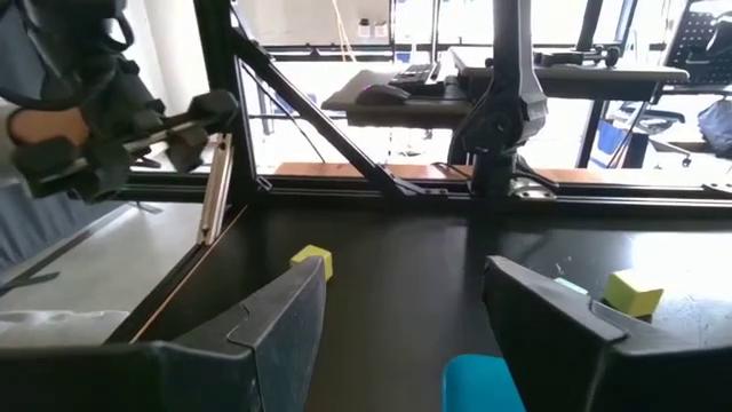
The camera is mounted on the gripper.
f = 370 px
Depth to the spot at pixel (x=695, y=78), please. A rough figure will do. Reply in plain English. 173 centimeters, roughly.
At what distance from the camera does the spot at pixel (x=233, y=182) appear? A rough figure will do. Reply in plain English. The camera is 52 centimeters from the spot at pixel (x=233, y=182).
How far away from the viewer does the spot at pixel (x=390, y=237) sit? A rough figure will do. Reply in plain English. About 46 centimeters from the camera.
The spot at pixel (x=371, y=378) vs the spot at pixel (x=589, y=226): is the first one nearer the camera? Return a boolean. true
